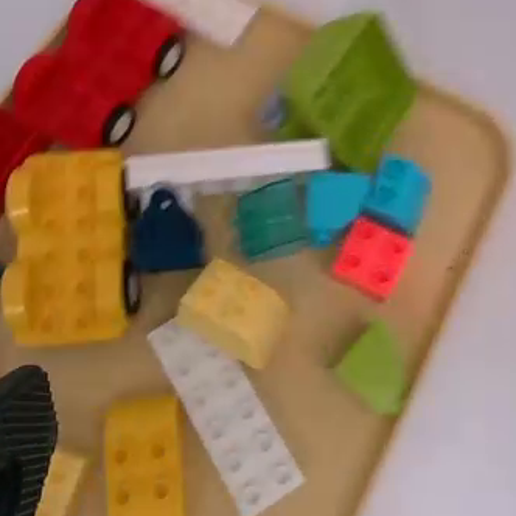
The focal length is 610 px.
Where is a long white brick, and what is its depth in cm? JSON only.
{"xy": [226, 165], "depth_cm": 30.0}
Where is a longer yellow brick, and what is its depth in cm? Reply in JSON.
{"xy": [148, 471], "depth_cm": 27.2}
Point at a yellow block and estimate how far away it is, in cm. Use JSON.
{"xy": [233, 314], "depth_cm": 28.5}
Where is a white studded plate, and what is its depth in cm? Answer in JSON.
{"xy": [226, 418], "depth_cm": 29.1}
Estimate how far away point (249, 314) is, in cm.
28.8
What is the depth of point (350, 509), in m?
0.288
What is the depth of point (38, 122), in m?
0.324
